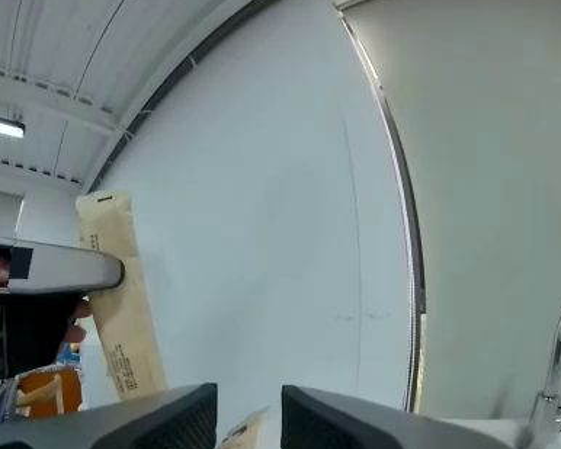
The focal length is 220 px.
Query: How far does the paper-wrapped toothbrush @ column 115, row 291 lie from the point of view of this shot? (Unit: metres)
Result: Maybe 0.125 metres.
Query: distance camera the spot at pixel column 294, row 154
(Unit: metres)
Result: I'd estimate 0.681 metres.
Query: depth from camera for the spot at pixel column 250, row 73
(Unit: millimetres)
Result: Maybe 989 millimetres.
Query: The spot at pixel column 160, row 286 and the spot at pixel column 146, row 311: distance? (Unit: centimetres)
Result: Close to 94.3 centimetres.
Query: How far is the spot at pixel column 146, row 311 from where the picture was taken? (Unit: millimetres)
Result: Depth: 134 millimetres.
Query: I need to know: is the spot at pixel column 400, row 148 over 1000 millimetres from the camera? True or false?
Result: false
